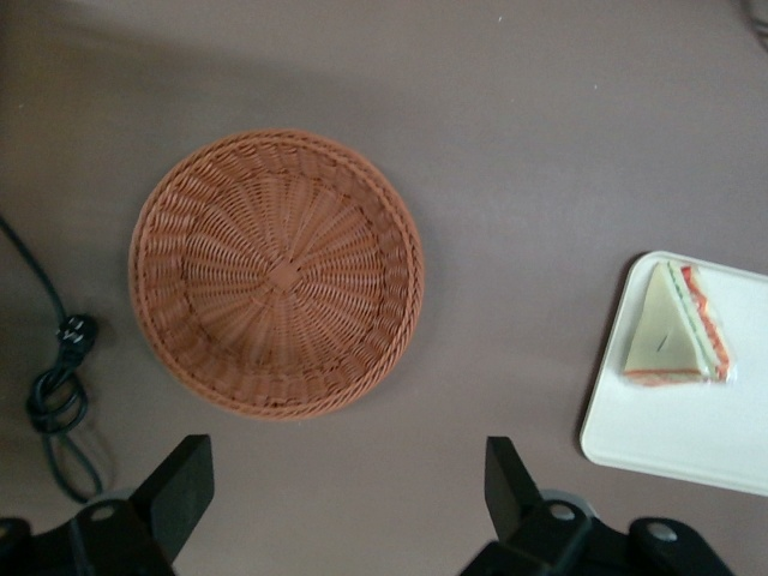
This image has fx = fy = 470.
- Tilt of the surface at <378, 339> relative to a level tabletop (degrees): 56 degrees
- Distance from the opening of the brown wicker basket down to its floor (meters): 0.05 metres
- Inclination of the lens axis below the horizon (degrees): 82 degrees
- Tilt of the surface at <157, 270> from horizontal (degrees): 55 degrees
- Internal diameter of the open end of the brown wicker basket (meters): 0.28 metres
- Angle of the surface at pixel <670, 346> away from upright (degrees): 2 degrees
